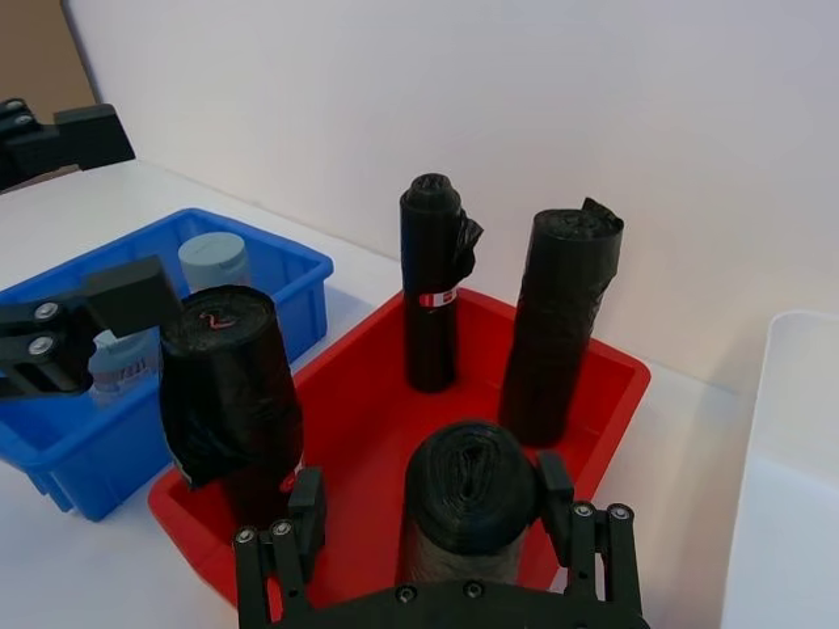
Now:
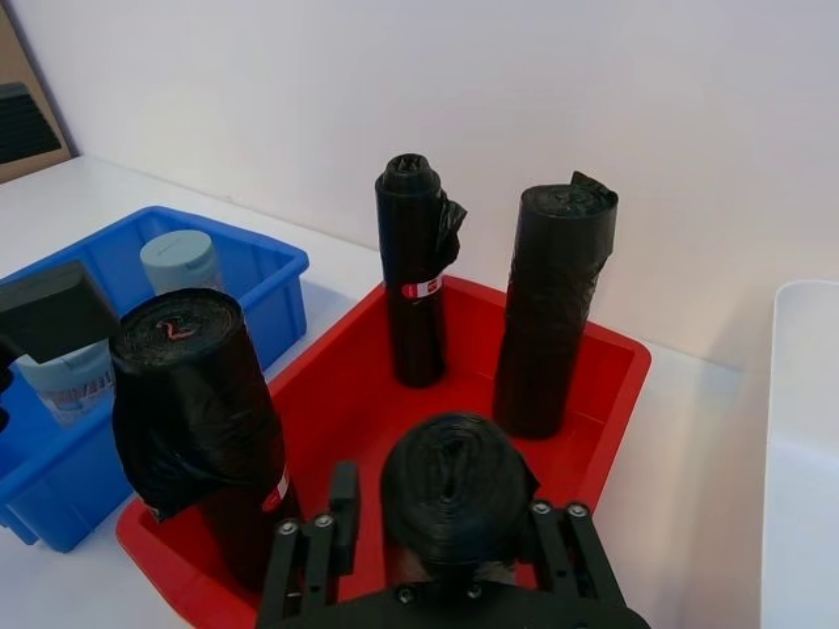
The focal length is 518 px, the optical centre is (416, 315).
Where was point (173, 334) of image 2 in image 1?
[215, 324]
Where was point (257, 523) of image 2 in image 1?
[275, 501]
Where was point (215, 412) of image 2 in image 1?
[247, 395]
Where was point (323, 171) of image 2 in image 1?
[350, 183]
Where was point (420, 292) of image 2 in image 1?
[435, 302]
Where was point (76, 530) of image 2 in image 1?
[107, 501]
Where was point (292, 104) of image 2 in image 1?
[326, 119]
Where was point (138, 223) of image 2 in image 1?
[176, 223]
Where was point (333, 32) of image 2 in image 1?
[369, 55]
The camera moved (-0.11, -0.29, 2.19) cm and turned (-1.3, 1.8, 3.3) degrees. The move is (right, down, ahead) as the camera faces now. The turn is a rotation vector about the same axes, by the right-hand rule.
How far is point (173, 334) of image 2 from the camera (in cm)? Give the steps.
In image 1: (215, 324)
Lens distortion: small
With the camera's turn undone = (215, 324) rotated by (1.3, -1.8, -3.3) degrees = (197, 324)
Parallax in x = 197 - 173 = 24 px
Pixels from centre = 197 - 416 = -219 px
Depth = (focal length * move right - pixels from centre * move ahead) / parallax = (518 * (-0.11) - (-219) * 2.19) / 24 = (-56.98 - (-479.61)) / 24 = 422.63 / 24 = 17.6 cm
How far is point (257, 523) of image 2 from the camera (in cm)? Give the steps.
In image 1: (275, 501)
Lens distortion: small
With the camera's turn undone = (275, 501) rotated by (1.3, -1.8, -3.3) degrees = (269, 498)
Parallax in y = 498 - 523 = -25 px
Pixels from centre = 498 - 315 = 183 px
Depth = (focal length * move down - pixels from centre * move ahead) / parallax = (518 * (-0.29) - 183 * 2.19) / (-25) = (-150.22 - 400.77) / (-25) = -550.99 / (-25) = 22.0 cm
